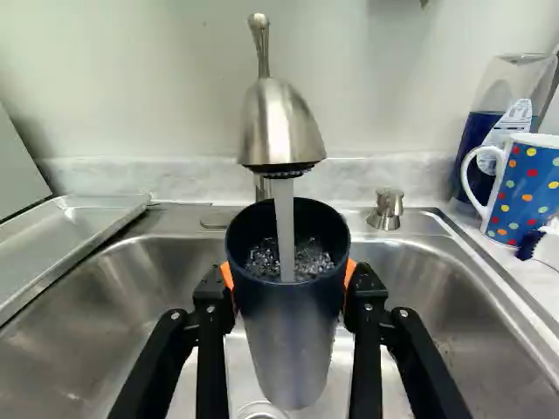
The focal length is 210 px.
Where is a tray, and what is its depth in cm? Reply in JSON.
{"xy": [65, 232], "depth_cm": 37.7}
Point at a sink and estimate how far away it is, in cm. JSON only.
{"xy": [95, 306], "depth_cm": 30.4}
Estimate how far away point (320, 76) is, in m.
0.35
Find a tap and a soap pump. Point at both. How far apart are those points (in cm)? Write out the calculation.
Tap: pixel (279, 130), depth ~ 11.1 cm
Soap pump: pixel (385, 210), depth ~ 33.6 cm
Offset in the image plane ~ 16.6 cm
Depth offset = 33.6 - 11.1 = 22.5 cm
Distance = sqrt(offset in the image plane**2 + depth offset**2) = sqrt(16.6**2 + 22.5**2) = 28.0 cm
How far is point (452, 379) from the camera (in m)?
0.09
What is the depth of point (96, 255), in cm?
31.1
